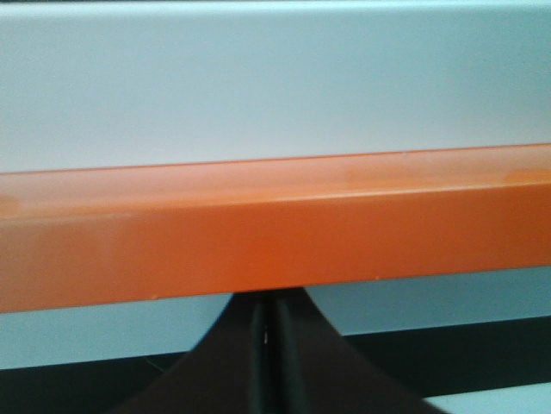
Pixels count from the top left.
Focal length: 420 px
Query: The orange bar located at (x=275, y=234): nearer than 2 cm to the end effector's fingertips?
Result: No.
